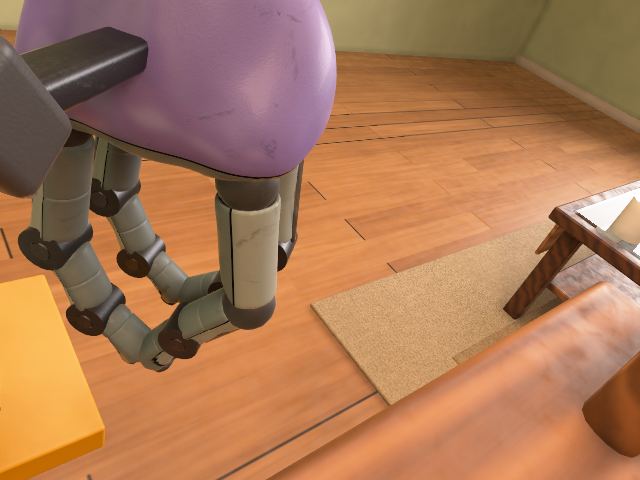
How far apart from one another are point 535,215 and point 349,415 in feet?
5.440

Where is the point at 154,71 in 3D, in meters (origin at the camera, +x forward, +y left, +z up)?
(0.112, 0.039, 0.040)

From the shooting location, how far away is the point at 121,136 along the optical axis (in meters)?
0.126

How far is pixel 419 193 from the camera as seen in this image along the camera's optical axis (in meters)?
2.214

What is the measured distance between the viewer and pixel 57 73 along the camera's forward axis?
0.086 metres

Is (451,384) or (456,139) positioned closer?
(451,384)

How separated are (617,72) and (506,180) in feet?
8.823

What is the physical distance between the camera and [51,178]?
14.7cm

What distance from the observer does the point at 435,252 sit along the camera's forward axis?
6.174 feet

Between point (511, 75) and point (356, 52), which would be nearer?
point (356, 52)

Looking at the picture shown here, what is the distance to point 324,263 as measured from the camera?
1.633m

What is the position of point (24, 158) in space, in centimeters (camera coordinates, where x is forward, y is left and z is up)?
(7.9, 4.9, 1.3)

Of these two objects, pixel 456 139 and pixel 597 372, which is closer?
pixel 597 372

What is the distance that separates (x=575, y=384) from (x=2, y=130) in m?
0.449

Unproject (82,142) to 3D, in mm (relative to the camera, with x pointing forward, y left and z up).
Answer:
(145, 73, 30)

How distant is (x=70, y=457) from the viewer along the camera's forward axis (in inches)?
9.68

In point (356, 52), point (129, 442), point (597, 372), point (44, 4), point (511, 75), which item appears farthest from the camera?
point (511, 75)

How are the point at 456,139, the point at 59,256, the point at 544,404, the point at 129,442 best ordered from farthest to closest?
the point at 456,139
the point at 129,442
the point at 544,404
the point at 59,256

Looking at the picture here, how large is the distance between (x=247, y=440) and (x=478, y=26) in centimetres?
431.7

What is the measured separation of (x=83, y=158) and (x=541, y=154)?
3366 mm

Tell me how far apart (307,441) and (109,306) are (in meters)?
1.039

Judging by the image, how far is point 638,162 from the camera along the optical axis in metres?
3.597

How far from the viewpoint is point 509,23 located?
4548 millimetres
